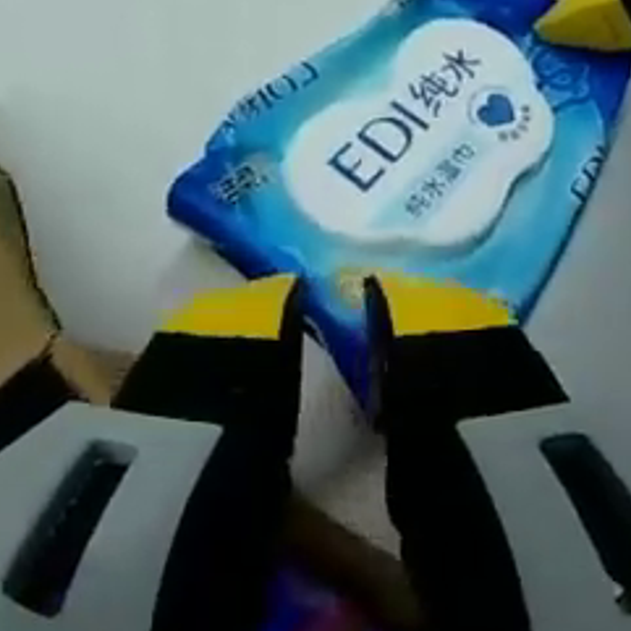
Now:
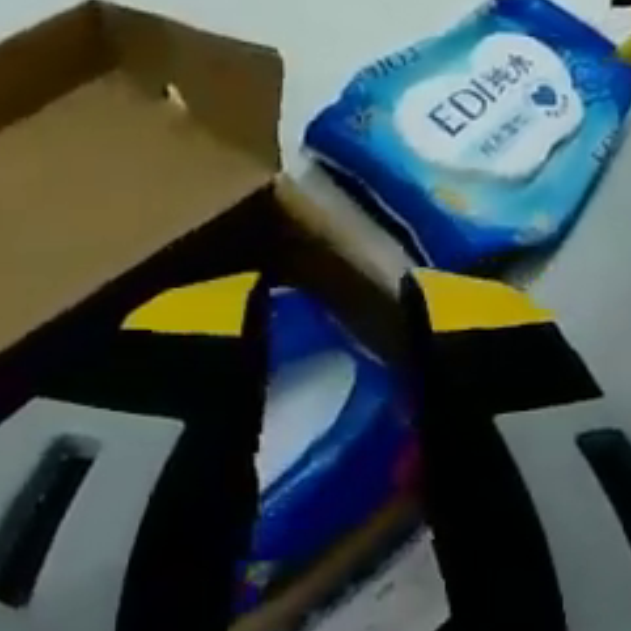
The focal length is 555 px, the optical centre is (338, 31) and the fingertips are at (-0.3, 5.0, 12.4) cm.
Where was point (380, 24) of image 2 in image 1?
[281, 24]
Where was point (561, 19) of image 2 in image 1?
out of view
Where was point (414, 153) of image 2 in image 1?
[311, 222]
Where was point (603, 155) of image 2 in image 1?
[584, 189]
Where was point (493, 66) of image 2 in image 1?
[423, 74]
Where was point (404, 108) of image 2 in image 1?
[296, 157]
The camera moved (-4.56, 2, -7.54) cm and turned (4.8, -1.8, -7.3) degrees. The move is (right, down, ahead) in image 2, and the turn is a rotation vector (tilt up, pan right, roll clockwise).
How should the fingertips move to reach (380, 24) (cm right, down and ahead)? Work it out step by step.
Same point in image 1: (281, 24)
Lens distortion: small
Corrected for the turn = (281, 24) rotated by (-4.8, 1.8, 7.3) degrees = (297, 64)
Parallax in x = 297 - 380 = -83 px
Pixels from centre = 297 - 338 = -41 px
Depth = (focal length * move right - pixels from centre * move ahead) / parallax = (555 * (-4.56) - (-41) * (-7.54)) / (-83) = (-2530.8 - 309.14) / (-83) = -2839.94 / (-83) = 34.2 cm
Right of the camera = (x - centre x) * depth / focal length = (380 - 338) * 34.2 / 555 = 2.6 cm
Down from the camera = (y - centre y) * depth / focal length = (24 - 31) * 34.2 / 555 = -0.4 cm
From the fingertips = (right, down, depth) - fingertips = (2.6, -0.4, 34.2) - (-0.3, 5.0, 12.4) = (2.9, -5.4, 21.8) cm
Between the fingers? no
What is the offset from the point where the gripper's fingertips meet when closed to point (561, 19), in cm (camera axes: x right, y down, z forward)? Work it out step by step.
Same point in image 1: out of view, so can't triangulate
Depth by eye ≈ 30.7 cm
Right of the camera ≈ 13.1 cm
Down from the camera ≈ -0.7 cm
From the fingertips = (right, down, depth) - fingertips = (13.1, -0.7, 30.7) - (-0.3, 5.0, 12.4) = (13.4, -5.7, 18.3) cm
Between the fingers? no
